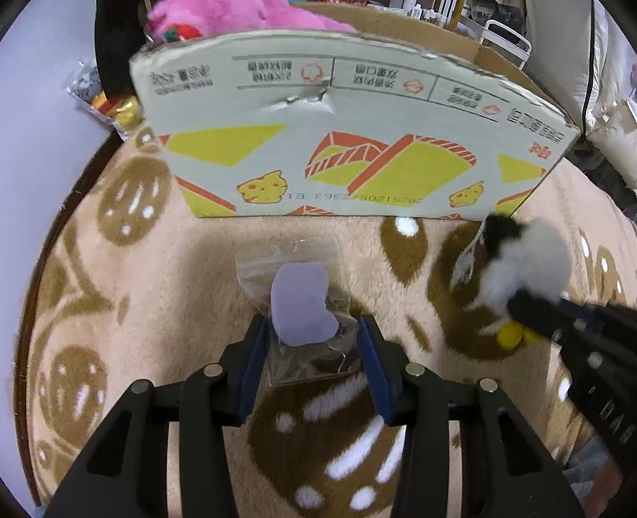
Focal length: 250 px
Which sits further from the lens, the point at <350, 43> or the point at <180, 242>? Tell me briefly.
Answer: The point at <180, 242> is further away.
Distance of the point at <338, 244> from the lens? Tell me briefly.
Answer: That's 14.4 centimetres.
At what distance from the camera does the point at <452, 205> appear? Tell me briefly.
Answer: The depth is 15.0 centimetres.
the point at <173, 406> further from lens than the point at <321, 312>
Answer: No
What is the direct line distance between the point at <204, 197> and the point at <173, 406>? Tell me briefly.
Answer: The distance is about 11.2 centimetres.
how far apart the point at <180, 242> and the point at <350, 43>
Tell me briefly.
Answer: Around 15.5 centimetres.
Could you estimate how far the point at <204, 197> is from the camera? Tell me briefly.
Answer: I'd estimate 13.4 centimetres.
